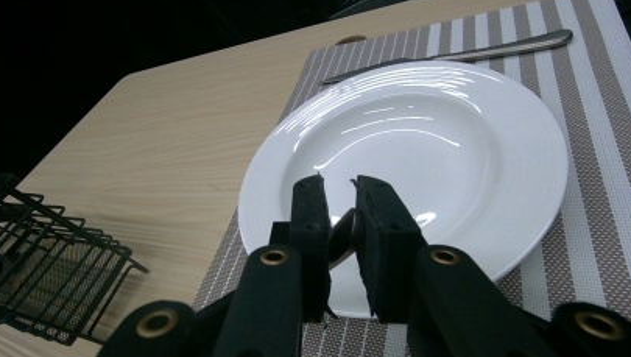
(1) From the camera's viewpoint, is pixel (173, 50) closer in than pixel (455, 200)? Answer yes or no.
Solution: No.
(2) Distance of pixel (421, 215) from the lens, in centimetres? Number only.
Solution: 22.4
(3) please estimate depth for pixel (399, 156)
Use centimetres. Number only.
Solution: 26.4
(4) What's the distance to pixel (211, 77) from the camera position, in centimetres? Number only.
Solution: 53.1
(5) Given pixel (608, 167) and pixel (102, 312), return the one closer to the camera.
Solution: pixel (608, 167)
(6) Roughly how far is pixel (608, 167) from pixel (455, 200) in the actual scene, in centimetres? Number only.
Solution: 8.8
